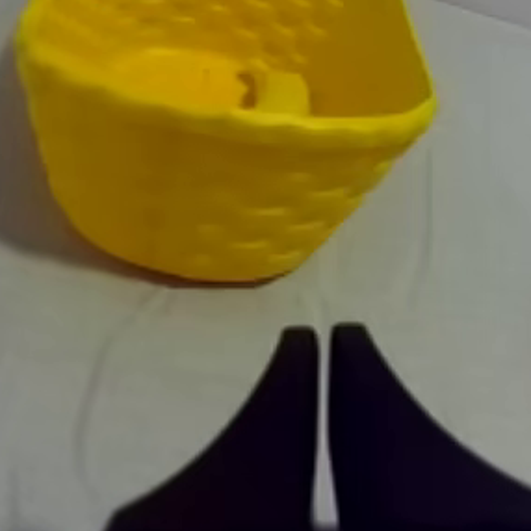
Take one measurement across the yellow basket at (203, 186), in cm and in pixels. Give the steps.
Actual size ≈ 17.9 cm
Opposite edges: (21, 25), (398, 157)
Size in the image = √((398 − 21)² + (157 − 25)²) = 399 px
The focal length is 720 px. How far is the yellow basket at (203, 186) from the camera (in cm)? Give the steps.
Depth = focal length × actual size / size in the image = 720 × 17.9 / 399 = 32.3 cm
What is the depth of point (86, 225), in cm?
34.1
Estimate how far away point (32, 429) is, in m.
0.279
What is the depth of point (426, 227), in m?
0.451
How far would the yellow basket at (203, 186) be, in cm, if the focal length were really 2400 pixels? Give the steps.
Depth = focal length × actual size / size in the image = 2400 × 17.9 / 399 = 107.7 cm
